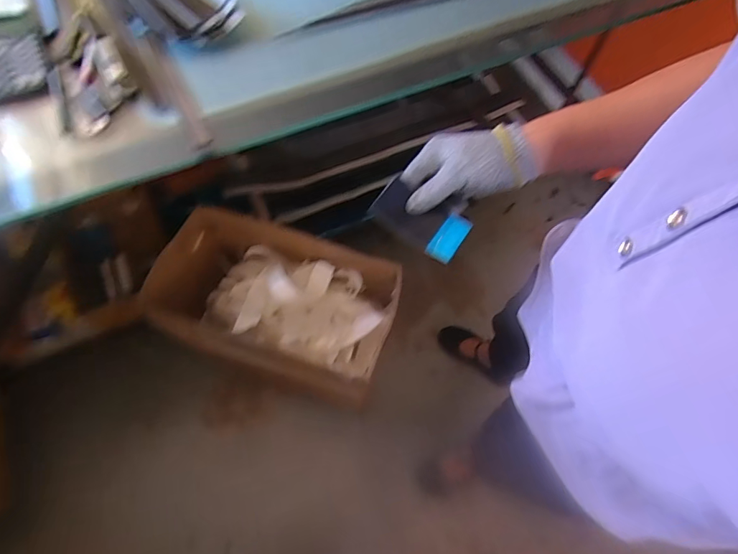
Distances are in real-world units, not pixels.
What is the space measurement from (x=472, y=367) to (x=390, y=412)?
28.9 centimetres

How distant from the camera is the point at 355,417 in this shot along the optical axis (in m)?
1.31

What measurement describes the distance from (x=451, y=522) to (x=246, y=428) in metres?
0.65

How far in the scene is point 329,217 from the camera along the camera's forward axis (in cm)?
145.2

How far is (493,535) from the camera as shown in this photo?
1.18 meters

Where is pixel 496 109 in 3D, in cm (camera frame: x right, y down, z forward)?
(50.6, -66.6, 168.9)

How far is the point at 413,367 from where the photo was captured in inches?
53.26

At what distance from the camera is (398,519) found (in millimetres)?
1202

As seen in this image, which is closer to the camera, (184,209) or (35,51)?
(35,51)

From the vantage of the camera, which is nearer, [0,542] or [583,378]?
[583,378]

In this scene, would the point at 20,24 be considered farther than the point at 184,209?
No

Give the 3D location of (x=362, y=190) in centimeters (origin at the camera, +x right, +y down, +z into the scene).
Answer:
(-2.1, -30.4, 149.4)

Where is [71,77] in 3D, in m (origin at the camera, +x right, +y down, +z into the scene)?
(-0.506, -0.340, 0.723)

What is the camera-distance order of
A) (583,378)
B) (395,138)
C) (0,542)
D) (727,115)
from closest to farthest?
(727,115)
(583,378)
(0,542)
(395,138)

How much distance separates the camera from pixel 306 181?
1508 millimetres

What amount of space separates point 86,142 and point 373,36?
55.7cm

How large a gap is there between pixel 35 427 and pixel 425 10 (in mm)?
1552

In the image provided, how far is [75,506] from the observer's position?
4.119 feet

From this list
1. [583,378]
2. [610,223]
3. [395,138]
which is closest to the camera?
[610,223]

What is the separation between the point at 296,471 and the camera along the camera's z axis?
4.041 ft

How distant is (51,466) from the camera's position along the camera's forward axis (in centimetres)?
126.8

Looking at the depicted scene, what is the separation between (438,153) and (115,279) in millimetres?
1192

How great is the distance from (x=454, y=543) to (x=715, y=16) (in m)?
1.85
